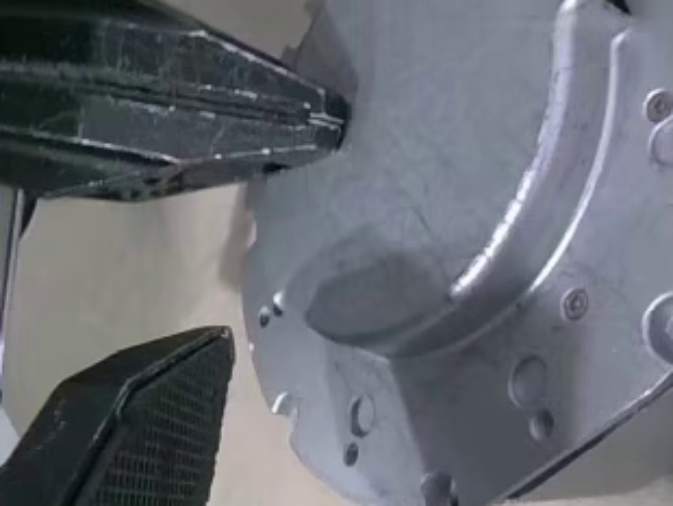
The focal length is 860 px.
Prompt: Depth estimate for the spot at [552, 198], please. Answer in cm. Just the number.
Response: 9

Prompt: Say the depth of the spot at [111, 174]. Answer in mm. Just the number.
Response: 122

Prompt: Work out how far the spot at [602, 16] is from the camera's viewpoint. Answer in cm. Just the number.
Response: 9

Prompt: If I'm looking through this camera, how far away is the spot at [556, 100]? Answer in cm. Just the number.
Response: 9

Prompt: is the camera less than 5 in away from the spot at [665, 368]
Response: Yes.

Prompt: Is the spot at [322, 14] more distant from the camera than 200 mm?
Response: No.

